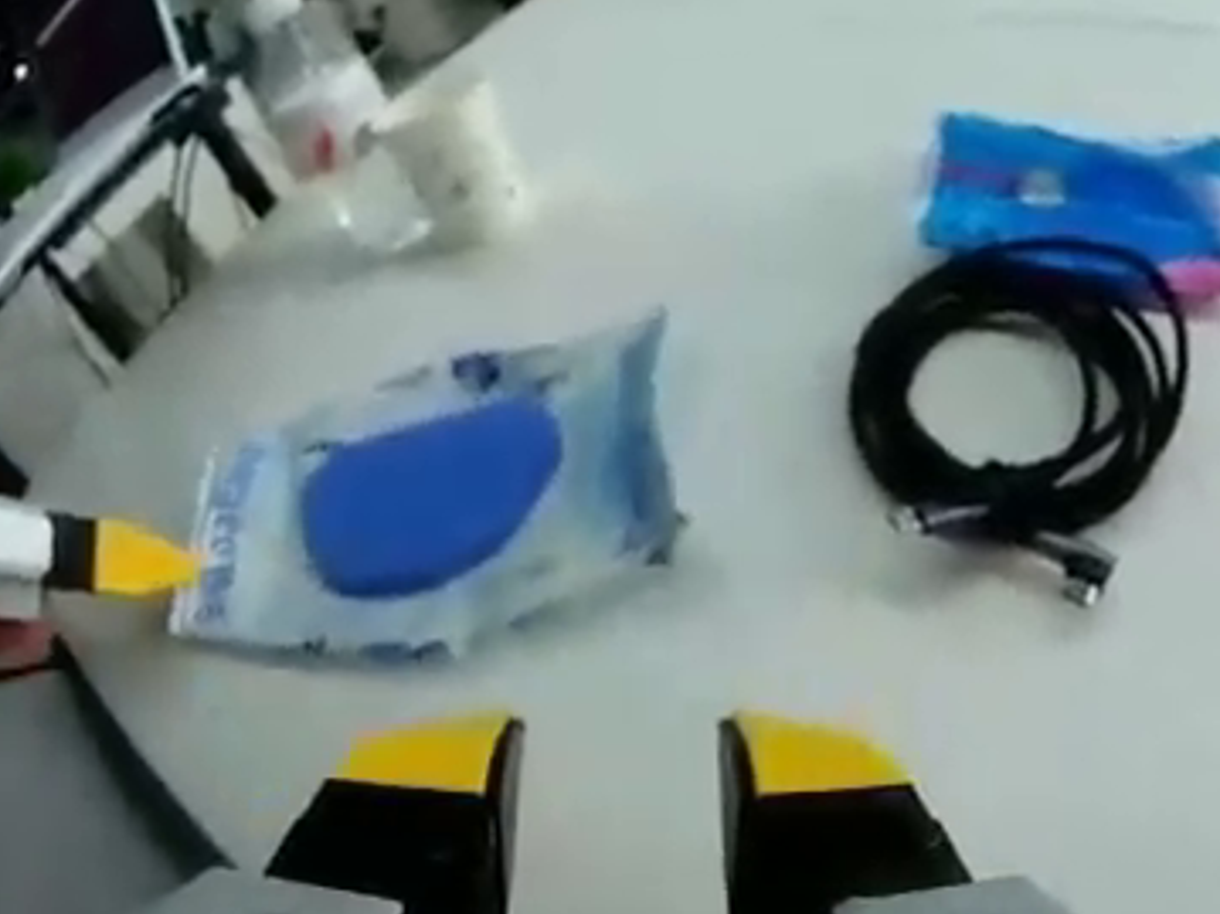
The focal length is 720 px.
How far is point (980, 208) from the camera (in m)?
0.24
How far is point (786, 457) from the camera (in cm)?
21.5
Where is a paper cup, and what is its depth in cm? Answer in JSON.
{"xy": [443, 130], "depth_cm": 33.2}
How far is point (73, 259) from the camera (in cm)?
135.0
